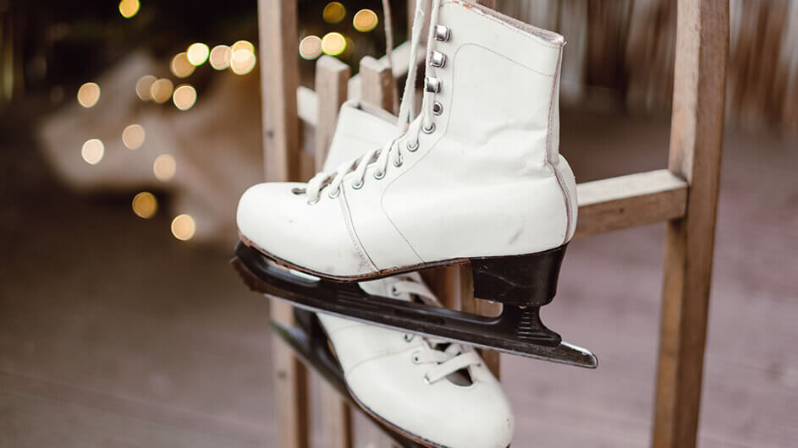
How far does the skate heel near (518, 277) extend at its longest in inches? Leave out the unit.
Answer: 2.5
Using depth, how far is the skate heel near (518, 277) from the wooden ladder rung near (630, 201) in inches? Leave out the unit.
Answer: 9.2
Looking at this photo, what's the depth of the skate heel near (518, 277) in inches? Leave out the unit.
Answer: 39.0
